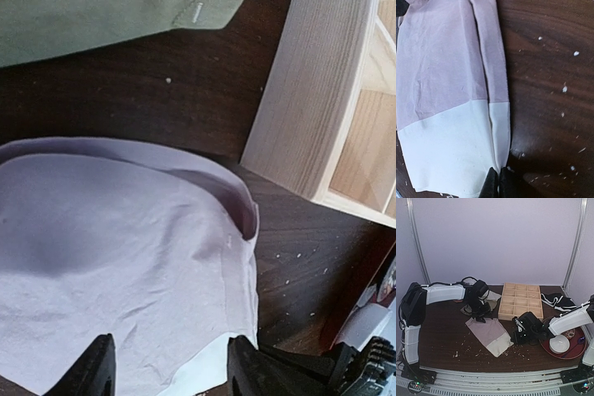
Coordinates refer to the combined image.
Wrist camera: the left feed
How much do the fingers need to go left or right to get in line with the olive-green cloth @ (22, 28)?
5.1 cm left.
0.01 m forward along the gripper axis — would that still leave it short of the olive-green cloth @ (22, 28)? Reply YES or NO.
YES.
